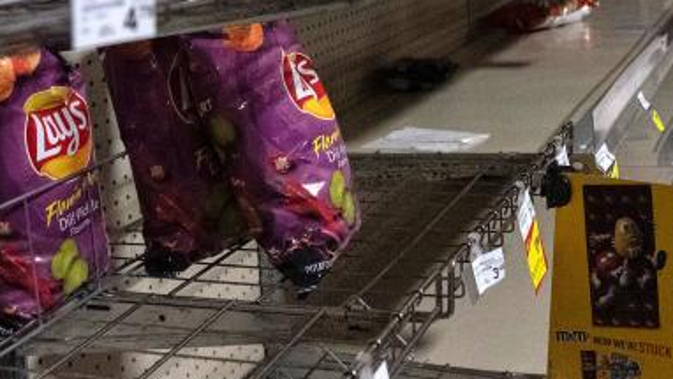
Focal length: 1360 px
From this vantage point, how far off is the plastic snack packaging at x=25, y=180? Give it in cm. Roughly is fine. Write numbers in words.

One hundred forty-four centimetres.

